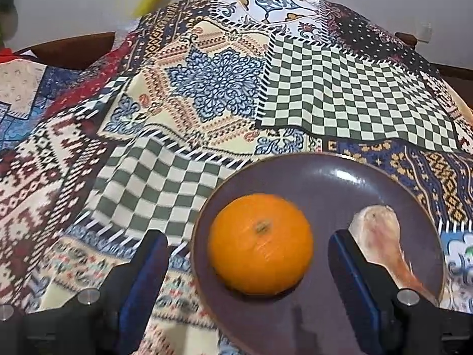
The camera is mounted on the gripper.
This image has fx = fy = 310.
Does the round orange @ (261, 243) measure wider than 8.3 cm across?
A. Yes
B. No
B
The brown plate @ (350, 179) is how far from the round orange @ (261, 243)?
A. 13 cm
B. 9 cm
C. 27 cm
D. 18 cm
A
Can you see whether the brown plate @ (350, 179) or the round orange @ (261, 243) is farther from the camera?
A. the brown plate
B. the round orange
A
